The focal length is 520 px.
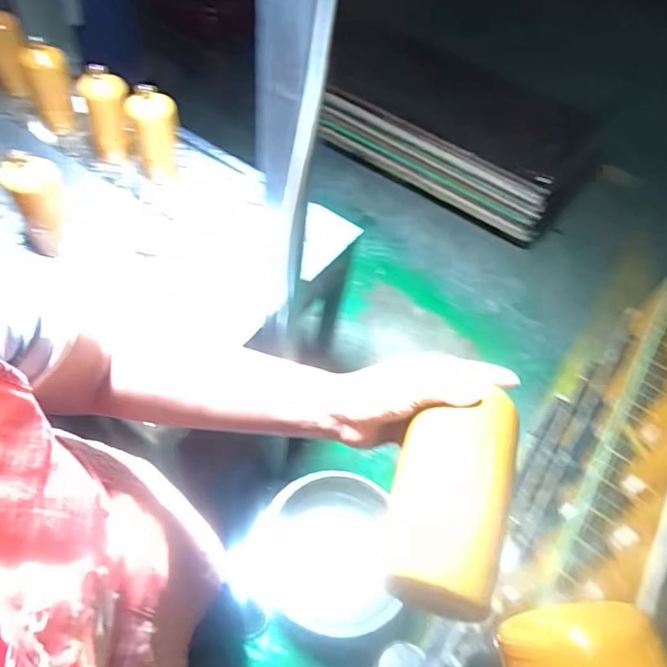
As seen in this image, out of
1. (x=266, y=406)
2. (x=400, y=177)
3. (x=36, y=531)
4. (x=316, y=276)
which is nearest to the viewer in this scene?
(x=36, y=531)

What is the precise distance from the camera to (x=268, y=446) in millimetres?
1540

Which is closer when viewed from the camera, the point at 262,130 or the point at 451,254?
the point at 262,130

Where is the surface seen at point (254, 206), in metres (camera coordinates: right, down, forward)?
(-0.163, -0.261, 1.051)

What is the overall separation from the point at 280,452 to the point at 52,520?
1.28 metres

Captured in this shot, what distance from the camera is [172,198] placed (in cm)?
103.8

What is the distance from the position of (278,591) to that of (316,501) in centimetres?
23.2

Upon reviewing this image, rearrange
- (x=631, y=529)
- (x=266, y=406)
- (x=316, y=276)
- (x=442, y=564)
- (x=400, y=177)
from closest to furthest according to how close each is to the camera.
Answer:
(x=266, y=406) < (x=631, y=529) < (x=316, y=276) < (x=442, y=564) < (x=400, y=177)

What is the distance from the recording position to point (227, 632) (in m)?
1.18

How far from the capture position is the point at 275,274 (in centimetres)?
82.6

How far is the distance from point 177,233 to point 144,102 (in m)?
0.24

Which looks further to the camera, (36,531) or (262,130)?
(262,130)

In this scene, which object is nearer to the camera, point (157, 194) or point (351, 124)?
point (157, 194)

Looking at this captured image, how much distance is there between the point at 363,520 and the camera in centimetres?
133.1

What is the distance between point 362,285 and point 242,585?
3.440ft

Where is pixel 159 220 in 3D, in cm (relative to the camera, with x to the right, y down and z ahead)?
(-34.1, -22.2, 100.1)

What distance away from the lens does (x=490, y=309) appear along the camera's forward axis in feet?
6.26

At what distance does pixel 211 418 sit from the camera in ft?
1.42

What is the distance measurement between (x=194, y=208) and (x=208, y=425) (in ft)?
2.31

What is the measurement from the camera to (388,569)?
50.36 inches

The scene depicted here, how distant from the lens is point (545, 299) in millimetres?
1931

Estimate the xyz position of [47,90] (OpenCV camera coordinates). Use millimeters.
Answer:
(-587, -498, 1029)

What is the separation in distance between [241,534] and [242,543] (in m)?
0.02
